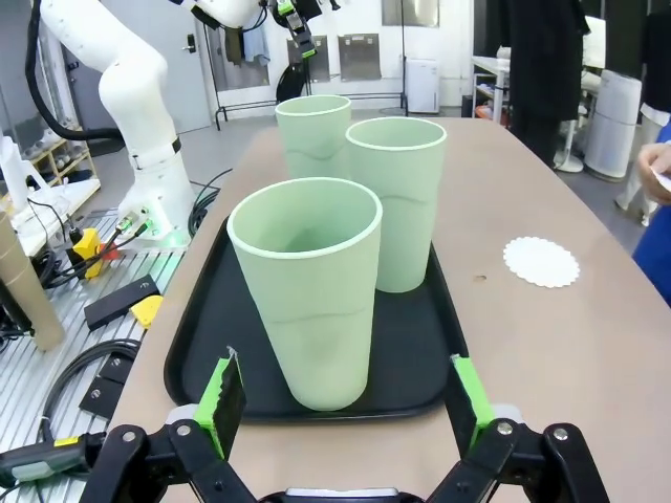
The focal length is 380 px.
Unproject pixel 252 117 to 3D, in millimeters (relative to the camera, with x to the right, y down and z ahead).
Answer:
(-972, -1643, 3980)

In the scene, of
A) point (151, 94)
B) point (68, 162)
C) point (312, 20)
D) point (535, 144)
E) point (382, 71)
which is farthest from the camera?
point (382, 71)

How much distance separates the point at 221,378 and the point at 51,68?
12.590ft

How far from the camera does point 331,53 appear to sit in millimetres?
3506

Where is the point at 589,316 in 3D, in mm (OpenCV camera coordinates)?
(263, 55, 336)

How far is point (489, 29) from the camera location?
3248 mm

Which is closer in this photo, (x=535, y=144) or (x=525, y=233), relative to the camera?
(x=525, y=233)

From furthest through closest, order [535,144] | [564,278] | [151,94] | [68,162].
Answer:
[68,162] → [535,144] → [151,94] → [564,278]

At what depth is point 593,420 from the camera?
24.7cm

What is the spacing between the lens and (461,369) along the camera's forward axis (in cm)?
12.4

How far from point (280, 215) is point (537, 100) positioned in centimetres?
204.6

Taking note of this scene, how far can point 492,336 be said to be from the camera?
331 millimetres

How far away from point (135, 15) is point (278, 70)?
5.706 ft

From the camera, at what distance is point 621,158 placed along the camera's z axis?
2292mm

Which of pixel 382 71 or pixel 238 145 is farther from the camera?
pixel 382 71

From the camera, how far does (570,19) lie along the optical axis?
1.383 meters

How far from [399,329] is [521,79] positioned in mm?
2012

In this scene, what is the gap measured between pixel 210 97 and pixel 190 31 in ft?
2.583

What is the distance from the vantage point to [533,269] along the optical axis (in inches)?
15.77

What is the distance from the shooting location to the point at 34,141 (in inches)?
94.05

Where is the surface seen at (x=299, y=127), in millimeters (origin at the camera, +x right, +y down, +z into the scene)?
(-42, -146, 386)

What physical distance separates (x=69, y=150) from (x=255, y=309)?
335.0 centimetres

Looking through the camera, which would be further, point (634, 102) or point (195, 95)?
point (195, 95)
